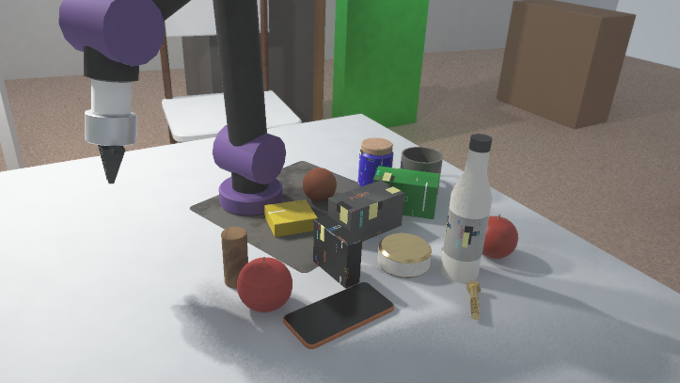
1. The phone at column 337, row 314 and the jar at column 373, row 158: which of them is farther from the lens?
the jar
2. Along the viewing direction, how far away is the box at column 413, row 189?
100.1 cm
3. i need the depth for point column 255, row 149
94.6 cm
4. What's the distance from my viewpoint to point column 560, row 206?
237.5 cm
5. Can you tell how far point column 98, row 163 is from the camera?
118.4 cm
6. I'd like to know which is nearer the camera: point column 270, row 12 or point column 337, row 313.
point column 337, row 313
7. Of the two, point column 384, row 166 and point column 482, row 212, which one is farther back?
point column 384, row 166
